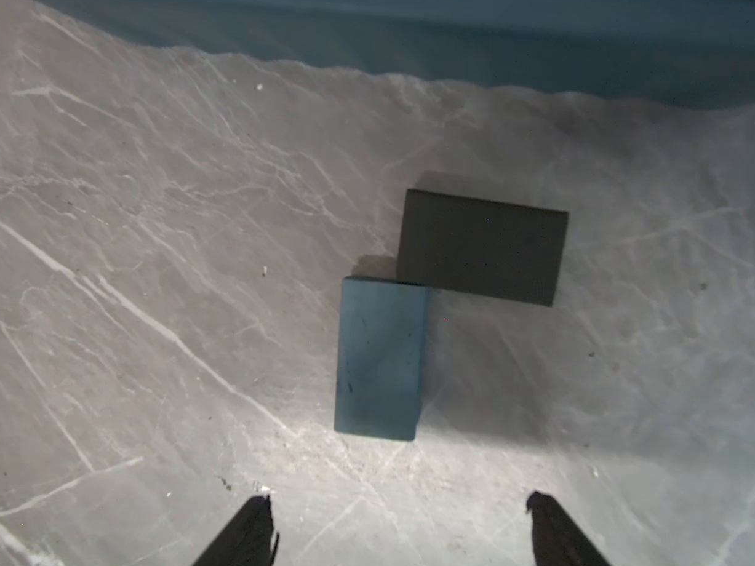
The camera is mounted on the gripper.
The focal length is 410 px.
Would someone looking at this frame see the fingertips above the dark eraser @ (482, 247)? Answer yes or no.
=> No
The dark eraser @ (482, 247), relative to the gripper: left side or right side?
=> Right
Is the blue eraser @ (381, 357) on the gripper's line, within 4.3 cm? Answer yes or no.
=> Yes
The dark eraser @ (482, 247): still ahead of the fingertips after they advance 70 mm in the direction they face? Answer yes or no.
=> No
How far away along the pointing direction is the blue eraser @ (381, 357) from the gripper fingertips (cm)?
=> Roughly 3.6 cm
